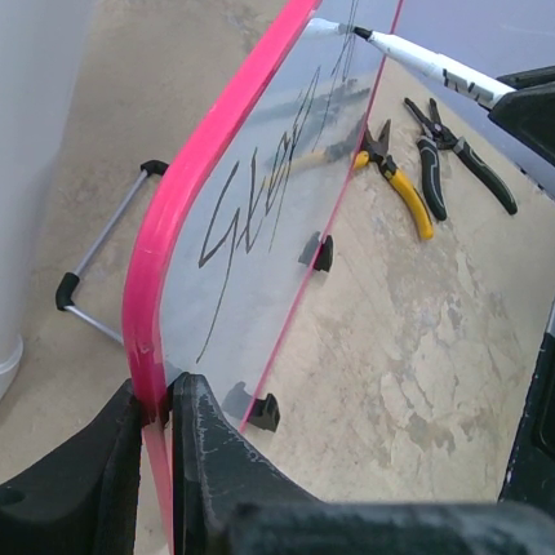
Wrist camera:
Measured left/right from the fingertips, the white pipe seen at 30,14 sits 3 cm left.
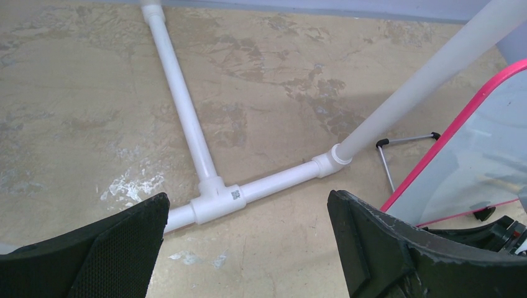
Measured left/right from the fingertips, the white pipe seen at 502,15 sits 17 cm right.
